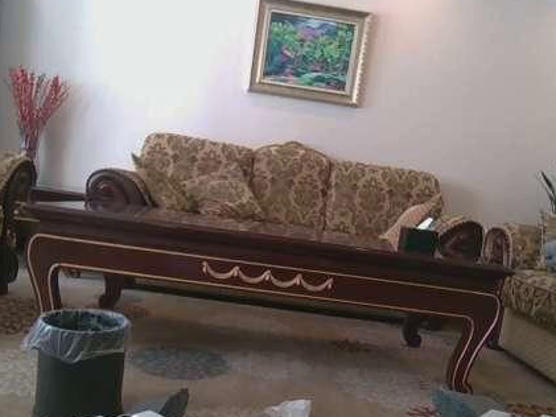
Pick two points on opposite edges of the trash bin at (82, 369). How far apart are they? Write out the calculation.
True span ~ 20.3 cm
Endpoints: (37, 369), (123, 369)
Apparent span = 123 - 37 = 86 px
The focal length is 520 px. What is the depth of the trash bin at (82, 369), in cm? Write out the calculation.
Distance from the camera = focal length * true span / apparent span = 520 * 20.3 / 86 = 122.7 cm
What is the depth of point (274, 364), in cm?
199.1
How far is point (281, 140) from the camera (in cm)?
374.2
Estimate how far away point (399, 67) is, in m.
3.667
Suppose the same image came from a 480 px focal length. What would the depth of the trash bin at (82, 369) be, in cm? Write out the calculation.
Distance from the camera = focal length * true span / apparent span = 480 * 20.3 / 86 = 113.3 cm
